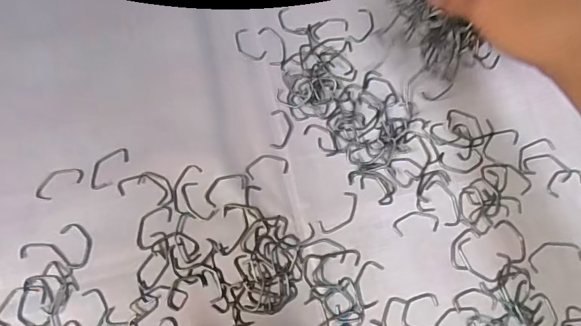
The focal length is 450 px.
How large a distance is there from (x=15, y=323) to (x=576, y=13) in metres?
0.41

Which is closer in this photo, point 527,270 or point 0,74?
point 527,270

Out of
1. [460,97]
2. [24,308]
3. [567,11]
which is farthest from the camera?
[460,97]

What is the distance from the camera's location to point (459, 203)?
361 millimetres

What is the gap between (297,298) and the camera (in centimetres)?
34.0

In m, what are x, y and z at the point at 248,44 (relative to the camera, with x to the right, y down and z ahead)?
(-0.036, -0.104, 0.390)

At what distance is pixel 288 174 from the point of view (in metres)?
0.36

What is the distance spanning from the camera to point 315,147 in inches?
14.56

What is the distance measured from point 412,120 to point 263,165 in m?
0.13

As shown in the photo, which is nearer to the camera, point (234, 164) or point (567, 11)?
point (567, 11)

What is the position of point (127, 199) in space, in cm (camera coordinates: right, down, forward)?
(-12.9, 2.9, 35.4)

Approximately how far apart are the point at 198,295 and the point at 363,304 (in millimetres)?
126

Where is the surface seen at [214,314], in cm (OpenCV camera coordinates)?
(-5.7, 11.4, 33.5)

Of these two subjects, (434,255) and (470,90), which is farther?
(470,90)

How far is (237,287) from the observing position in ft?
1.12

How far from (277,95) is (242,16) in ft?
0.27

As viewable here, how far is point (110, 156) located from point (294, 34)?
0.19m

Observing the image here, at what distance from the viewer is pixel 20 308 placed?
33.1cm

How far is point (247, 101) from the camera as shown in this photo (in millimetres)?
378

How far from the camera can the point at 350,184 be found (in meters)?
0.36

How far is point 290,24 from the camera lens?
15.57 inches

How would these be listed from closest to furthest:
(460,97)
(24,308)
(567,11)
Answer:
(567,11)
(24,308)
(460,97)

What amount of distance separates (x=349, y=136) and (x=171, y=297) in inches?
7.44
